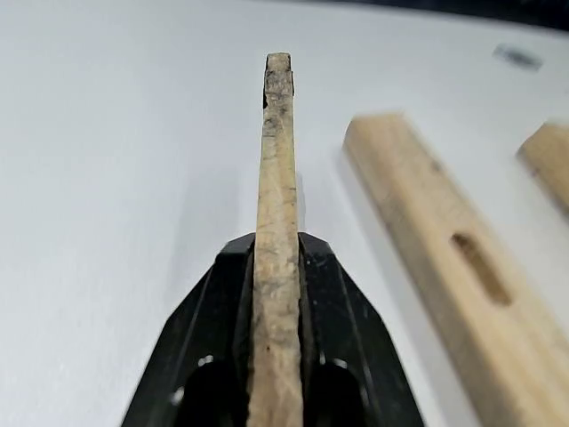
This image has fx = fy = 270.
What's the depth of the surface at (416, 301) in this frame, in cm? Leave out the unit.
11.6
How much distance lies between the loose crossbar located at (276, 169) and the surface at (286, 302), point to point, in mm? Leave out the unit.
44
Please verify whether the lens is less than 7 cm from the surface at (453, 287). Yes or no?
No.
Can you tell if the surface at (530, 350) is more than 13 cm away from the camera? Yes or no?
No.
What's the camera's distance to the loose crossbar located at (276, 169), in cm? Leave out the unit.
8.9
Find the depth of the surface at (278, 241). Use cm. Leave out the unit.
7.5
